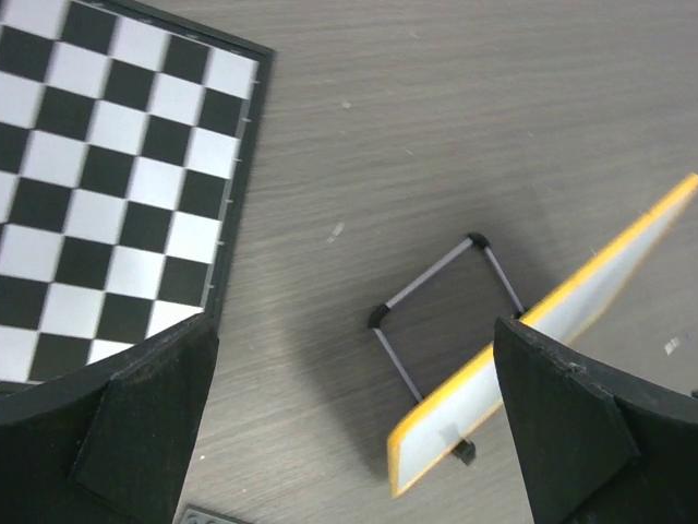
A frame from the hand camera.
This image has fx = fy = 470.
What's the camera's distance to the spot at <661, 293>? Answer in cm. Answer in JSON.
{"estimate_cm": 56.5}
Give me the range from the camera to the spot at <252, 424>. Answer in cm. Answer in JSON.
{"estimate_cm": 40.0}
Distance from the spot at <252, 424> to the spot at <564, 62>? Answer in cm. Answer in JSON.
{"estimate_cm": 52.0}
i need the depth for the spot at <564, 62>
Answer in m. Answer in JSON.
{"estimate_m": 0.544}
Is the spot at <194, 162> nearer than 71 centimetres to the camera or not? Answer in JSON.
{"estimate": true}
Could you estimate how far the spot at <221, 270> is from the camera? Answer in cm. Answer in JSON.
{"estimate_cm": 38.2}
